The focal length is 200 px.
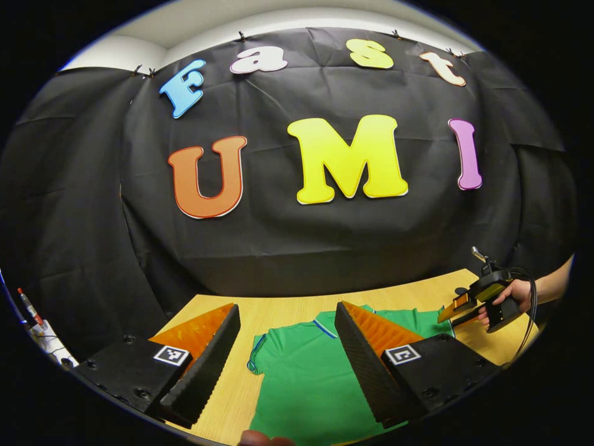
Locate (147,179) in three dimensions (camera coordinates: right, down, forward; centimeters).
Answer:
(-52.7, -18.0, 53.9)

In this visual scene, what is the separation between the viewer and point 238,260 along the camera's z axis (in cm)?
60.3

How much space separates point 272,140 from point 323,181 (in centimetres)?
20.6

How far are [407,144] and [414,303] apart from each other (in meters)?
0.54

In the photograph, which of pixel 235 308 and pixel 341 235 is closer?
pixel 235 308

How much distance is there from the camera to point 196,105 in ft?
1.76

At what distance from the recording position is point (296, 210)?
0.56 m

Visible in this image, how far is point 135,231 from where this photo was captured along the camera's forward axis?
0.56 m

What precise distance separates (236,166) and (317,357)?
61.0 centimetres

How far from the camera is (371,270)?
58.9 centimetres

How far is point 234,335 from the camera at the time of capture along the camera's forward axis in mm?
117

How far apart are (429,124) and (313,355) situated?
808 millimetres

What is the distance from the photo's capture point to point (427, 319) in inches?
14.54

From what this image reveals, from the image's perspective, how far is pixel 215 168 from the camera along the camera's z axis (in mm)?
562

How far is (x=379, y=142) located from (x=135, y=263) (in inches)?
38.30

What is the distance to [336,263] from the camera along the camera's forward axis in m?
0.59

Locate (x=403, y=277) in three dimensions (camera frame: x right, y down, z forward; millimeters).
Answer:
(369, 213, 592)

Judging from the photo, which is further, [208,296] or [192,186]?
[208,296]

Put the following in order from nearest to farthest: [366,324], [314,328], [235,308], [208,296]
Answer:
[366,324] → [235,308] → [314,328] → [208,296]

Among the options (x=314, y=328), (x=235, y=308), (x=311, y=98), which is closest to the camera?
(x=235, y=308)

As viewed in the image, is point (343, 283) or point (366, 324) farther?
point (343, 283)

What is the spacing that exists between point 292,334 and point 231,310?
37.7 centimetres

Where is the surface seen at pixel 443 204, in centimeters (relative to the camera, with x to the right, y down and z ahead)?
(48.2, -7.1, 51.7)
